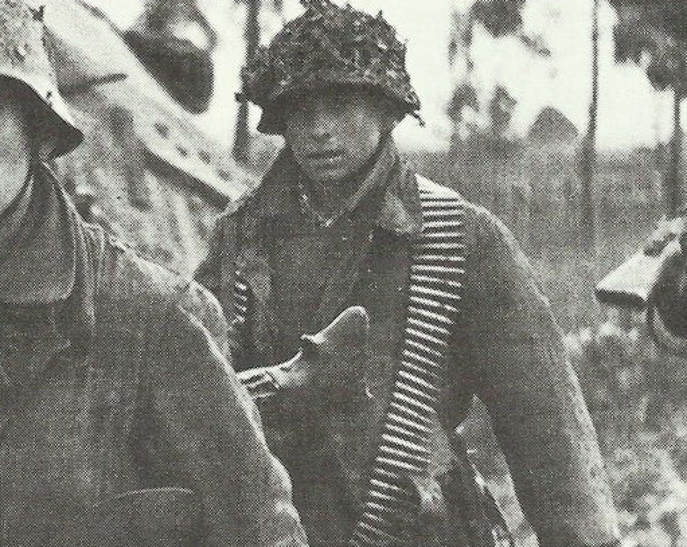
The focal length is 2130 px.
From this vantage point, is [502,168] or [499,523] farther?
[502,168]

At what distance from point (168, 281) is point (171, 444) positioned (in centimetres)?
32

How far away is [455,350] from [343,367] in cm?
38

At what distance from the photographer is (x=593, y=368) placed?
8129 millimetres

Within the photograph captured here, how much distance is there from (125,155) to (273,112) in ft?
4.38

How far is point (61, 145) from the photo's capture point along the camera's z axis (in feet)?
13.3

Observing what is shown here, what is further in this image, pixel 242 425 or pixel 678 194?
pixel 678 194

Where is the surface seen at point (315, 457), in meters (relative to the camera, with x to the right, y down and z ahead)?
(-0.06, 0.42, 4.87)

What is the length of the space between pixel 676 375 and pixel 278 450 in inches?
146

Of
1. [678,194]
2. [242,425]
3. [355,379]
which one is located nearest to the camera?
[242,425]

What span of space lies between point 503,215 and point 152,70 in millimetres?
1231

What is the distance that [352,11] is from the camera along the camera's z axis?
5.10 m

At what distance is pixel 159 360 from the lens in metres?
3.86

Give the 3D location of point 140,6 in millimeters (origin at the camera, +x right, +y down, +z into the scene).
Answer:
(-600, -791, 6305)

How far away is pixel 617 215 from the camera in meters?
7.03

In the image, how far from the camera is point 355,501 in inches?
193

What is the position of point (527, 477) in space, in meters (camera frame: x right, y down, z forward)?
(0.43, 0.48, 5.04)

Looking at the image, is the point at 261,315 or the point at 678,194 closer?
the point at 261,315

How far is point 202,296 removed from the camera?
4.13m

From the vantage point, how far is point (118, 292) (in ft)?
12.8

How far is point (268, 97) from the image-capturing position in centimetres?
512

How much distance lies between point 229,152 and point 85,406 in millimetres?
3474

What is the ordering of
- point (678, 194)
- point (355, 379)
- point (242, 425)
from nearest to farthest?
point (242, 425) < point (355, 379) < point (678, 194)
